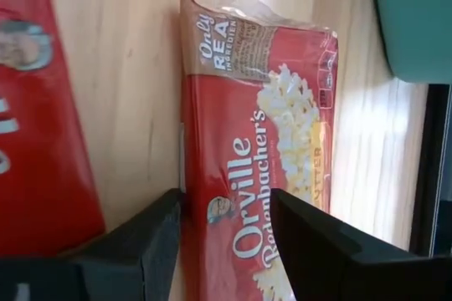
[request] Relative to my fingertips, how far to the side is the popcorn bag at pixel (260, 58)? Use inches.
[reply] Just about 0.5 in to the right.
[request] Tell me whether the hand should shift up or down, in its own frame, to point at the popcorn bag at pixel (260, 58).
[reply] Move up.
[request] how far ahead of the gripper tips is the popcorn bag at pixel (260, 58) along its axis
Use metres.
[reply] Roughly 0.021 m ahead of the tips.
